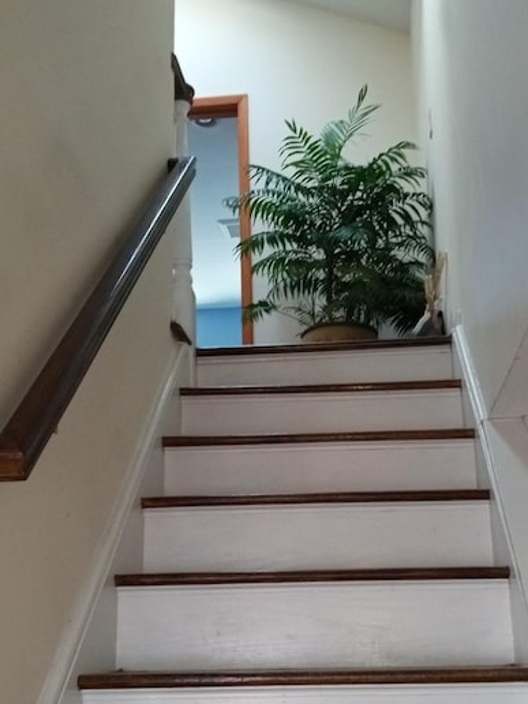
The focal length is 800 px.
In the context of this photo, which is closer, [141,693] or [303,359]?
[141,693]

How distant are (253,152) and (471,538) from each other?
3.10 metres

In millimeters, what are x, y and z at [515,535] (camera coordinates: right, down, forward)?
(520, 380, 1599)

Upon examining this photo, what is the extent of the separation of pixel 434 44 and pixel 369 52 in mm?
1569

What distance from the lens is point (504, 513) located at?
5.51 feet

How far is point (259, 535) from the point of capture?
6.38ft

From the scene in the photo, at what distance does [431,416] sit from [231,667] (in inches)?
42.1

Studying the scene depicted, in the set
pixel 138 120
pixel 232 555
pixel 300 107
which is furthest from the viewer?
pixel 300 107

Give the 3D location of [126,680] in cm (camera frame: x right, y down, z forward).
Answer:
(-26, 63, 149)

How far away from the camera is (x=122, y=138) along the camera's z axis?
2.10 meters

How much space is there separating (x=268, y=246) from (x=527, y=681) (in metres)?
3.02

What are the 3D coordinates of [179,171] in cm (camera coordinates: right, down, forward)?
(-25, -54, 250)

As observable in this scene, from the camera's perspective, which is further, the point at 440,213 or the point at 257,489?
the point at 440,213

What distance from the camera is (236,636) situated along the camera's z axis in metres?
1.68

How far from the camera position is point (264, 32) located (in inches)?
185

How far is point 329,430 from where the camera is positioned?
2432mm

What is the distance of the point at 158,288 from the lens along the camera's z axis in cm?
243

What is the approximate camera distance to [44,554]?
1.43 m

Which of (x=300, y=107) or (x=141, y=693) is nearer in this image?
(x=141, y=693)

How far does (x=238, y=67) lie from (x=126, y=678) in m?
3.89

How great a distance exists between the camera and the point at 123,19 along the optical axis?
7.02 ft

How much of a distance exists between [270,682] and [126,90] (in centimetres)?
152

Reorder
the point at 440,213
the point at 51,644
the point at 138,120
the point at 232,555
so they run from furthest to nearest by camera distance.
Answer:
the point at 440,213 > the point at 138,120 > the point at 232,555 > the point at 51,644
